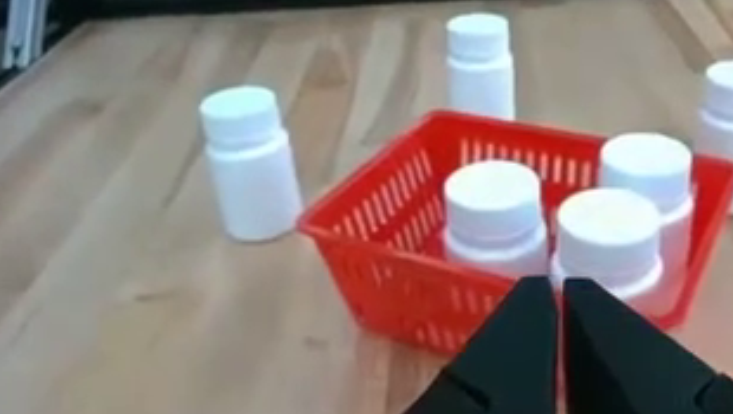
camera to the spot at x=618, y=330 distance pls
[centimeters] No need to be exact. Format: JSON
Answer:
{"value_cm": 8}
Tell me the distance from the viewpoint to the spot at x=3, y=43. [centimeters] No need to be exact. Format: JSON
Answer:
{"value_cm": 71}
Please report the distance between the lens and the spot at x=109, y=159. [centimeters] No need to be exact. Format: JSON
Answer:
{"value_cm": 51}
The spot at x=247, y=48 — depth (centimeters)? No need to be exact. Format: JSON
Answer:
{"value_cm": 66}
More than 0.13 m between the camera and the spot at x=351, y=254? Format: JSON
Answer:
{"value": true}
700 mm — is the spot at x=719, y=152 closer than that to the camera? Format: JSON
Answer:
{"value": true}
